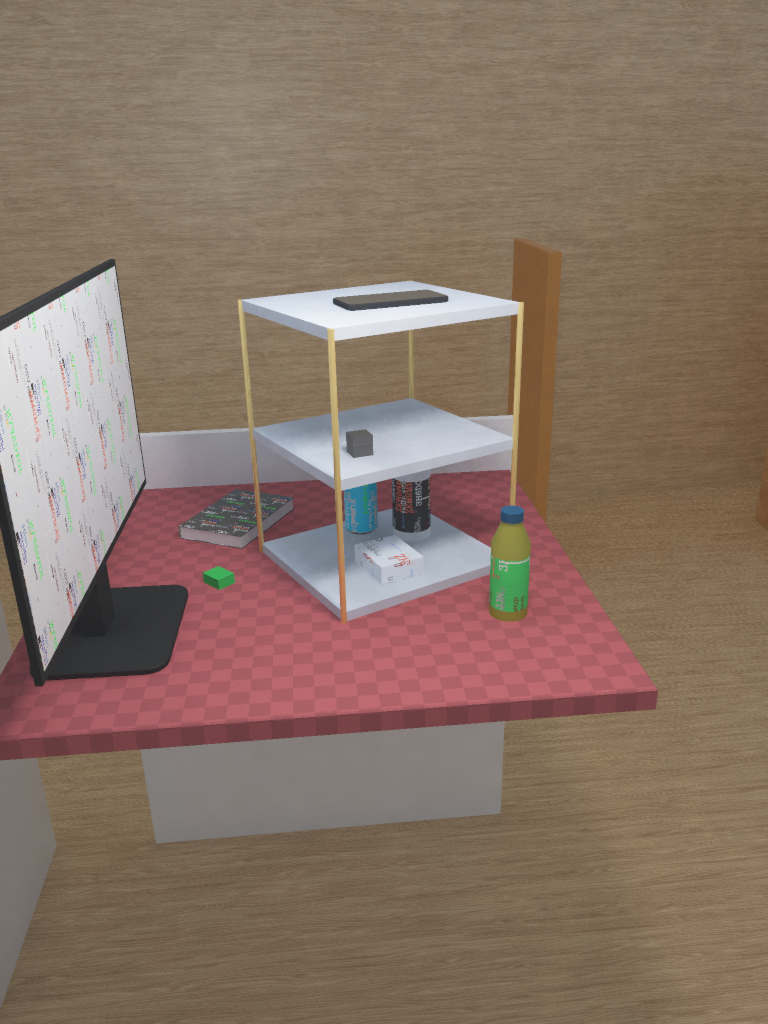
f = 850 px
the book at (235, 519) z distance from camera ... 4.6 ft
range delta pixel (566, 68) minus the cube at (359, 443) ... 6.4 ft
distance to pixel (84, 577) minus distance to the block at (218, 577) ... -0.8 ft
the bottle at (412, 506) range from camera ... 4.3 ft
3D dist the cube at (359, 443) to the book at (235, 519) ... 1.2 ft
